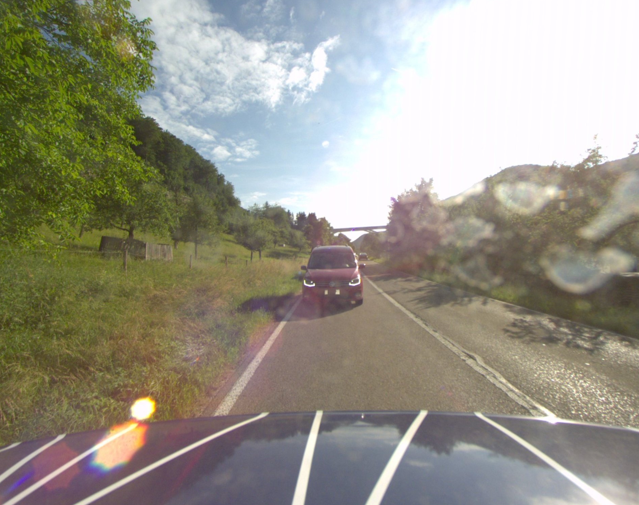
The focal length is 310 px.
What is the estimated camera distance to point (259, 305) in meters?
9.81

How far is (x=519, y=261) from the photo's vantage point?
13.7 metres

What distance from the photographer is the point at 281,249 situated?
65.8 m

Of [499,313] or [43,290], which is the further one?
[499,313]

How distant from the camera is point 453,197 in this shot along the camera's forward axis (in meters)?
30.3

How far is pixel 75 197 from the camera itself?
6.71m

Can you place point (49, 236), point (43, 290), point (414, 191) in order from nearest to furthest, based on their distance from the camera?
1. point (43, 290)
2. point (49, 236)
3. point (414, 191)

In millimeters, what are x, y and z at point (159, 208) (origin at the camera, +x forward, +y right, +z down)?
(15563, -7974, -2210)

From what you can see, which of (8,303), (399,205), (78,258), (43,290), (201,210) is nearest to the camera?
(8,303)

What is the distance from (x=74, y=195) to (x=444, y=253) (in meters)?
22.0

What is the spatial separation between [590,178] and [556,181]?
1.81 metres

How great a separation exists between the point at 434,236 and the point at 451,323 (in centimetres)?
1672

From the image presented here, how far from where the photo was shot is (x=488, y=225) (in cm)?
1509

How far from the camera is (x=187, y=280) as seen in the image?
413 inches

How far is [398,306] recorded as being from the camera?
920 centimetres

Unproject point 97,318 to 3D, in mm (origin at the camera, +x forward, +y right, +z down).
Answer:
(5969, -4272, 1279)

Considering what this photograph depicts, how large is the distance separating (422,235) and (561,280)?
1740 cm

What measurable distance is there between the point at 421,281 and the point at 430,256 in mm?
8389

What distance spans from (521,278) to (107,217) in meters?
18.3

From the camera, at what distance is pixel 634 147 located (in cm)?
712

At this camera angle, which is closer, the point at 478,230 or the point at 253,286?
the point at 253,286

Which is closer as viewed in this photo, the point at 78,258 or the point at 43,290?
the point at 43,290

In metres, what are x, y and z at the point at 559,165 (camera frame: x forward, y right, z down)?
(16.84, 13.12, -4.74)
